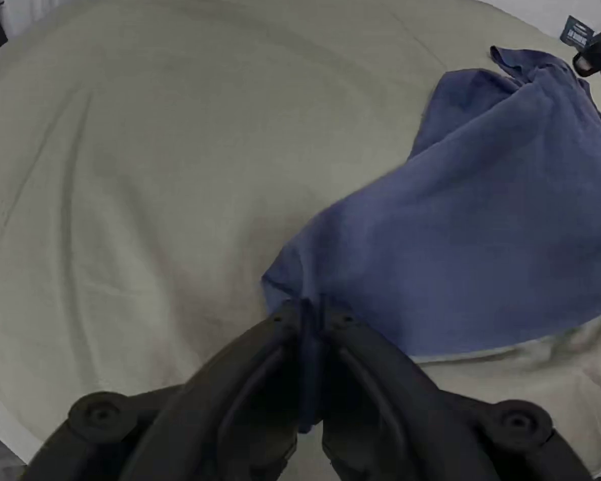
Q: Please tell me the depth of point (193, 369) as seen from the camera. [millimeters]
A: The depth is 121 millimeters.
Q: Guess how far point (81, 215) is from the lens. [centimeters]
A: Close to 14.9 centimeters.
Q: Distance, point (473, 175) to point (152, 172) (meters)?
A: Around 0.225 meters, point to point.
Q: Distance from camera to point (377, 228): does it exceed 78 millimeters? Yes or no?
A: Yes.
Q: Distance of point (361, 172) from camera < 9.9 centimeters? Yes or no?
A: No.
